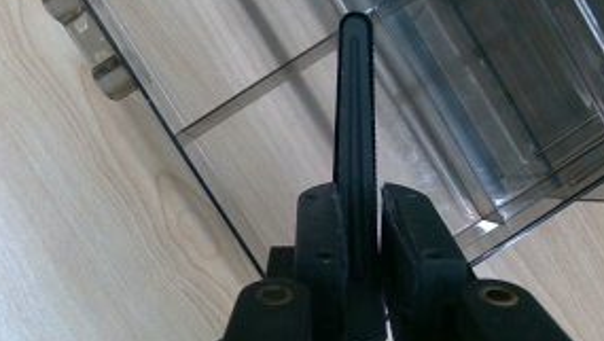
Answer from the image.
Q1. Please verify whether the lens is less than 0.07 m from the slim black ridged stick at (354,130).
A1. no

Q2. Is the spot at pixel (289,153) farther from the camera than the spot at pixel (577,7)?
A2. yes

Q3. what depth is the spot at pixel (388,248) at
No need to be exact.
A3. ~0.09 m

Q4. Distance of the spot at pixel (143,142) from the lens? No need to be exact.
A4. ~0.21 m

